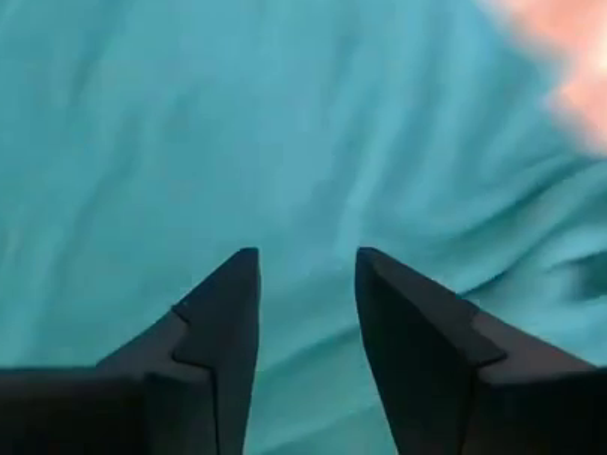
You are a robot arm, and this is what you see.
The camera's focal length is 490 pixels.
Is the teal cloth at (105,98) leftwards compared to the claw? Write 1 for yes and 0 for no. 1
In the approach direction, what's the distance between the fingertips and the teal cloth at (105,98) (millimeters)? 125 mm.
